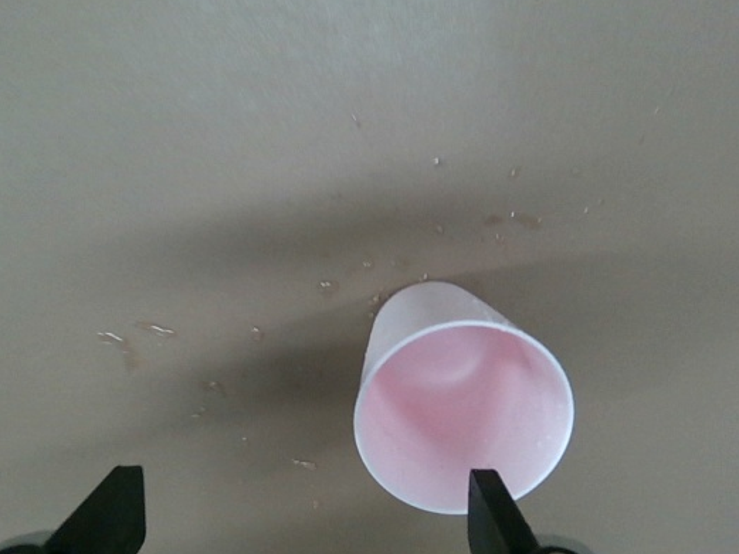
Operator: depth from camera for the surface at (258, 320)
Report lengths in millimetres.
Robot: The depth is 263 millimetres.
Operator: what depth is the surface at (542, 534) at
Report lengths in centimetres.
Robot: Around 30.4 centimetres.
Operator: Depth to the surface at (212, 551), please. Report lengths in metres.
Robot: Roughly 0.296 metres from the viewpoint.
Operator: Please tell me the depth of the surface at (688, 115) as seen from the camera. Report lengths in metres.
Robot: It's roughly 0.250 metres from the lens.
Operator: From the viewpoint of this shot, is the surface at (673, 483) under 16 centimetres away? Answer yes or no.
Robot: No.
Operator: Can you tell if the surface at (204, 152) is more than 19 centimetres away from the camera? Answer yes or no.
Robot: Yes.
